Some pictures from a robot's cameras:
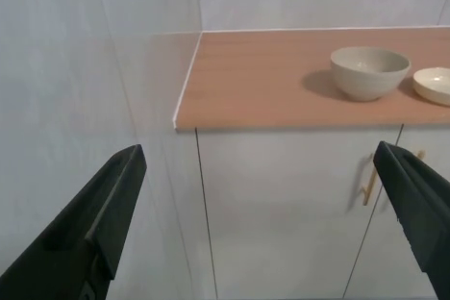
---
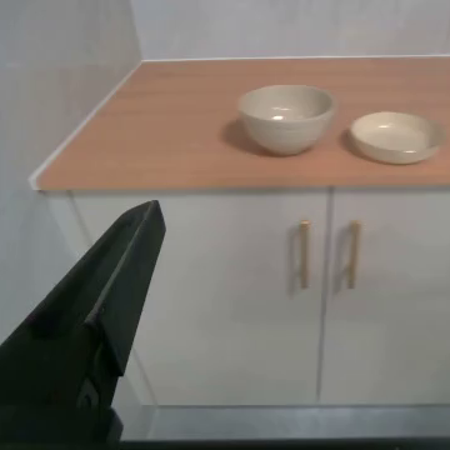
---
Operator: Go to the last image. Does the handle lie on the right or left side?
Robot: right
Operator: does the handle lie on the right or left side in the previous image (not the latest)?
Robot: right
